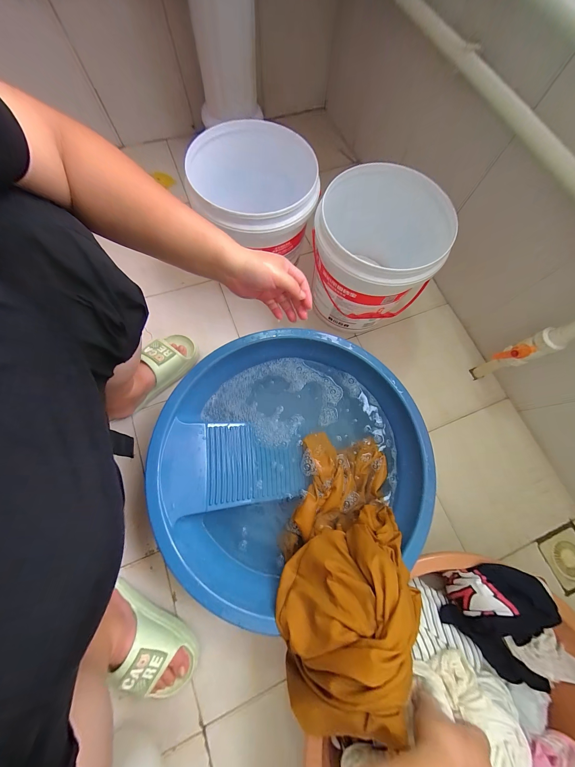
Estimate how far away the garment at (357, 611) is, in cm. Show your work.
Edge pixels: (363, 440), (337, 737)
Actual size ~ 49.6 cm
Apparent size = sqrt((363 - 337)**2 + (737 - 440)**2) = 298 px
Focal length ~ 250 px
Distance = focal length * actual size / apparent size = 250 * 49.6 / 298 = 41.6 cm
